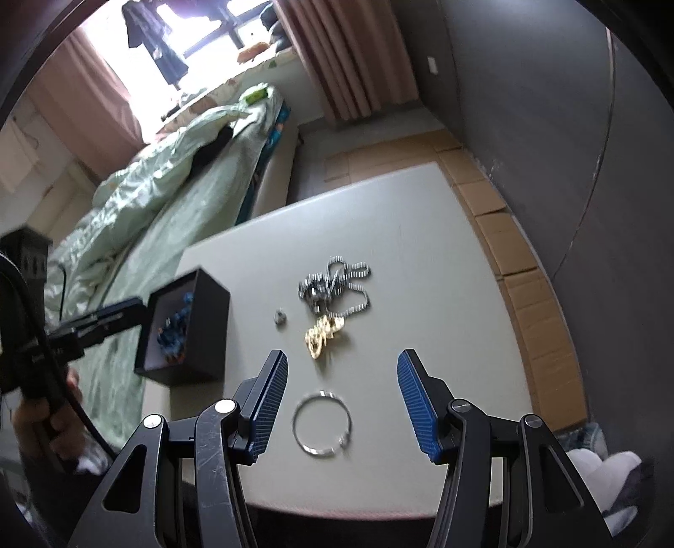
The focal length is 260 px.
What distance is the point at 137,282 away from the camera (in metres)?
0.440

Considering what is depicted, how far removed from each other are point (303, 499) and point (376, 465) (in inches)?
2.59

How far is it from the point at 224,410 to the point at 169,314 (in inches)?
11.60

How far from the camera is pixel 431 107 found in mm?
1170

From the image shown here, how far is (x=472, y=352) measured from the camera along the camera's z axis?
0.171 meters

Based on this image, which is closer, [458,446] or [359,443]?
[458,446]

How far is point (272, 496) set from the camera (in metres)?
0.158

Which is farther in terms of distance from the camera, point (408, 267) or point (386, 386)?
point (408, 267)

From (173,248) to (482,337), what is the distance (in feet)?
1.740

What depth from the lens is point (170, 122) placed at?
4.170 feet

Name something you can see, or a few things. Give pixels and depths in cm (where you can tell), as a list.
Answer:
- pale counter (421, 236): 24.2 cm
- bangle (322, 424)

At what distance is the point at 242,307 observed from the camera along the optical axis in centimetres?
28.2

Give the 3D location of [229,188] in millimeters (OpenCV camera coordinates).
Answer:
(-287, -265, 593)

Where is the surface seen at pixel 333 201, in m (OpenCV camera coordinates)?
(-0.009, -0.114, 0.320)

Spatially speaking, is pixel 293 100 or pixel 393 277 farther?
pixel 293 100

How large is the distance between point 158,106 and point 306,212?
256.7 centimetres

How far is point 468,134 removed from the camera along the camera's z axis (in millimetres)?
839

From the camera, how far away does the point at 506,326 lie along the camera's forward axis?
0.167 metres
